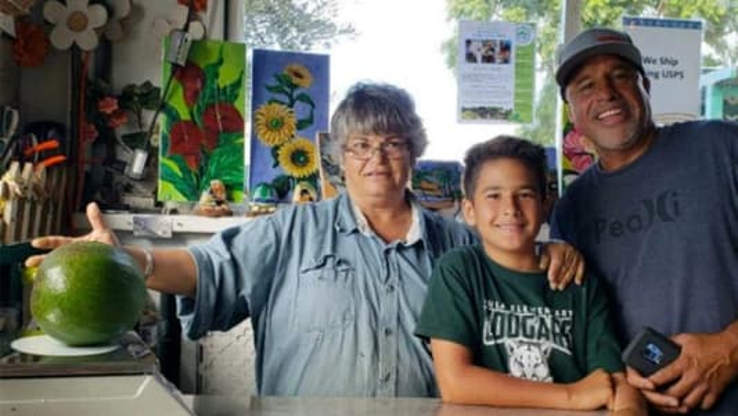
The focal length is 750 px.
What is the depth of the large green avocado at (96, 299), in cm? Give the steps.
Edge pixels: (30, 296), (148, 296)
True span ≈ 13.4 cm
Span in the image = 148 - 30 = 118 px
Depth = focal length · true span / span in the image = 750 · 13.4 / 118 = 85.2 cm
